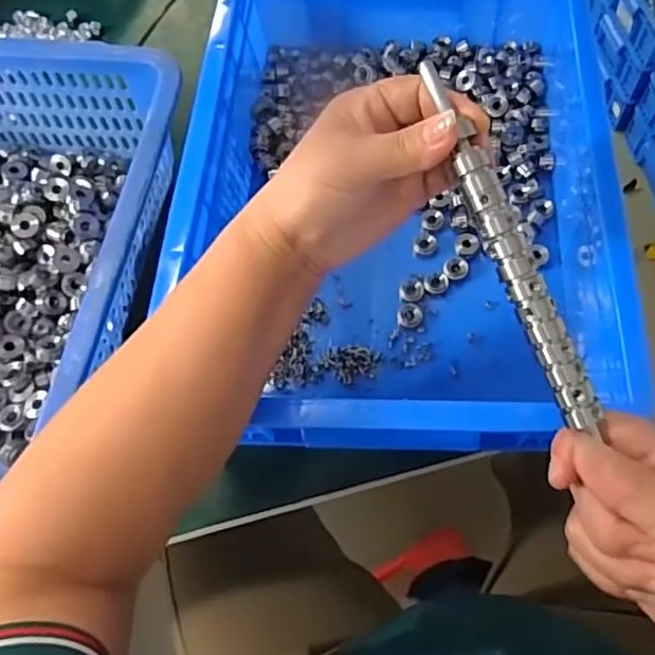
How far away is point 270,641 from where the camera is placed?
60.9 centimetres

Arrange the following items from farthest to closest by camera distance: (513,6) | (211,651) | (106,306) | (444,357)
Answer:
1. (211,651)
2. (513,6)
3. (444,357)
4. (106,306)

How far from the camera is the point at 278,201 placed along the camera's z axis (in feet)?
1.01

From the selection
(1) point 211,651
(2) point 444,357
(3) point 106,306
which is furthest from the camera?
(1) point 211,651

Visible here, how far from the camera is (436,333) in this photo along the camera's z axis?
1.522 ft

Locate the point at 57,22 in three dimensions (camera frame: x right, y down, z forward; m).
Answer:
(-0.282, -0.327, 0.639)

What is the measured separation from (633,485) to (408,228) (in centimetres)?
29.0

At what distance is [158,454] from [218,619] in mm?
378

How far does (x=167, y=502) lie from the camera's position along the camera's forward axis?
31.4 cm

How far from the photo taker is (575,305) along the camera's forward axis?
1.506 ft

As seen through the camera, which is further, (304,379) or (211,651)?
(211,651)

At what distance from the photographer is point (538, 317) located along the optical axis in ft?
0.92

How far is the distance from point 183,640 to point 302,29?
59.4cm

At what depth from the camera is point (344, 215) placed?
308mm

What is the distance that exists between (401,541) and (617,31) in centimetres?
122.7

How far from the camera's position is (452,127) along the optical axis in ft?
0.87

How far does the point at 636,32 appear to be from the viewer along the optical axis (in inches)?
47.89

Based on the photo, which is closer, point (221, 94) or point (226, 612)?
point (221, 94)

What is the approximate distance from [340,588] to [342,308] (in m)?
0.32

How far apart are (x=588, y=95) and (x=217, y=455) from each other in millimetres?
354

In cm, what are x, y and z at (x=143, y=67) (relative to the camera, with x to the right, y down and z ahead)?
(-13.9, -20.4, 46.2)

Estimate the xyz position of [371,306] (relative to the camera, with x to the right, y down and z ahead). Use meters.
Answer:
(0.039, -0.019, 0.480)

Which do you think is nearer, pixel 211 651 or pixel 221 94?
pixel 221 94
